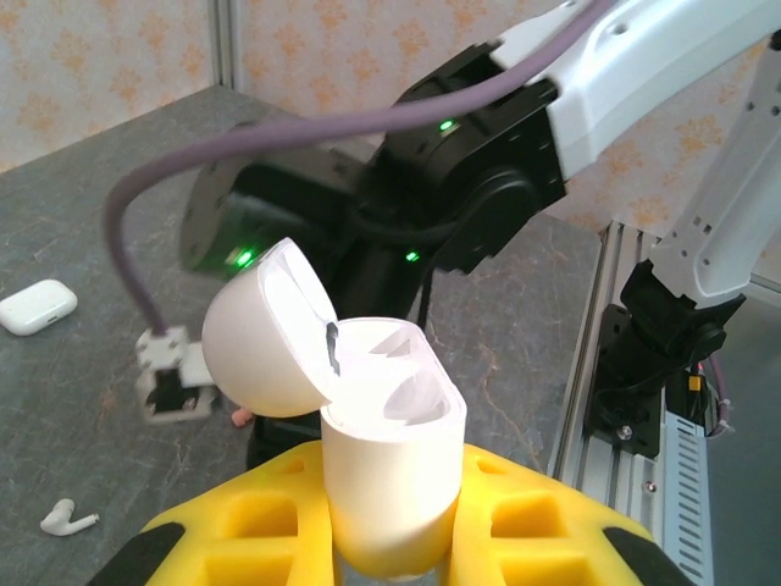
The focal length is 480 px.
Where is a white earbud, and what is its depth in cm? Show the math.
Position in the image: (57, 524)
Endpoints: (53, 508), (79, 530)
Apparent size = √((79 - 53)² + (530 - 508)²) = 34 px
Actual size ≈ 2.3 cm
Distance = focal length · actual size / apparent size = 480 · 2.3 / 34 = 32.5 cm
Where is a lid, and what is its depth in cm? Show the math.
Position in the image: (270, 336)
Endpoints: (239, 275), (307, 412)
Apparent size = √((307 - 239)² + (412 - 275)²) = 153 px
Actual size ≈ 2.0 cm
Distance = focal length · actual size / apparent size = 480 · 2.0 / 153 = 6.3 cm
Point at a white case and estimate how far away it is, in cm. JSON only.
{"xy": [42, 304], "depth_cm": 43.1}
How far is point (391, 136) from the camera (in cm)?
23.6
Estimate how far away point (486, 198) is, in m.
0.199
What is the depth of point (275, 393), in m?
0.061
